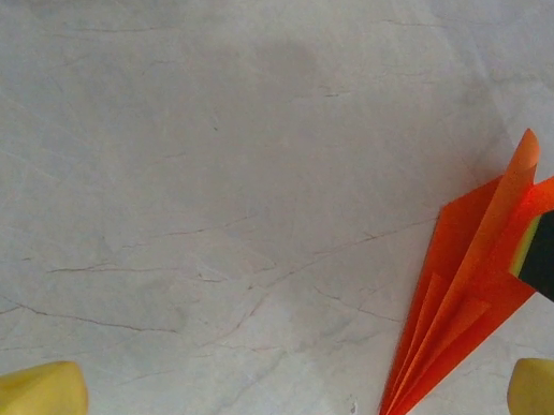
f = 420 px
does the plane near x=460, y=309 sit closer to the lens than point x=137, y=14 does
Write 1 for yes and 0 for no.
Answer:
0
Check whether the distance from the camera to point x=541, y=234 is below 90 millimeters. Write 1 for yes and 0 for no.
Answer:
0
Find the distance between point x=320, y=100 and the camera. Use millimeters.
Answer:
224 millimeters
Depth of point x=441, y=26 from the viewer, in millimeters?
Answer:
270 millimeters
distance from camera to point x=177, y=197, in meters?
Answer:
0.187 meters
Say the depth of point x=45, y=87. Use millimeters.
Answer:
169 millimeters
